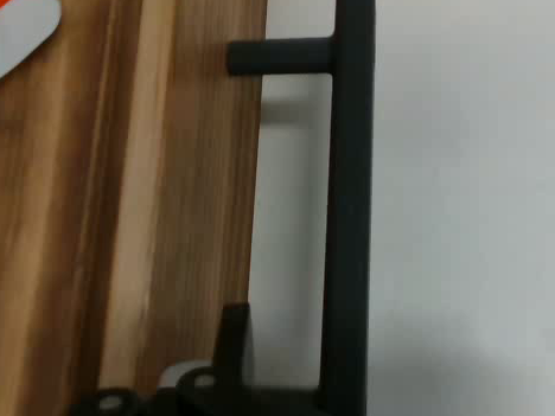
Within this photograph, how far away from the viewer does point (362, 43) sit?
0.254 metres

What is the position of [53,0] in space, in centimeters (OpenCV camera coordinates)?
(-5.8, -5.4, 19.1)

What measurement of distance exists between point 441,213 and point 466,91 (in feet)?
0.181

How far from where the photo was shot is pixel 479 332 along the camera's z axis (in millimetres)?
275

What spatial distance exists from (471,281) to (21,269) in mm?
175

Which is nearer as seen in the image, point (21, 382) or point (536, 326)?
point (21, 382)

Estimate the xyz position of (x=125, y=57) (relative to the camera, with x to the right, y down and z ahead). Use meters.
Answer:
(-0.039, -0.039, 0.187)

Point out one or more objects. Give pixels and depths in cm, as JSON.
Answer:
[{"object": "wooden drawer box", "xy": [65, 247], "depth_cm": 17.4}]

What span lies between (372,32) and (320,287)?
104mm

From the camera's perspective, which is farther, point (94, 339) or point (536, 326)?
point (536, 326)

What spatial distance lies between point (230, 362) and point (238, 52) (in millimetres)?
146

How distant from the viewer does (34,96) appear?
0.188 m

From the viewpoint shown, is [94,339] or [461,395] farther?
[461,395]

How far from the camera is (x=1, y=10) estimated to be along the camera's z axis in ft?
0.615

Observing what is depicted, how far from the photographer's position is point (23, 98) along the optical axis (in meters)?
0.188

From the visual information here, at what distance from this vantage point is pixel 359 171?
0.242 metres

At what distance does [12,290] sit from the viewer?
17.4 cm

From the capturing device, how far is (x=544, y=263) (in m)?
0.277
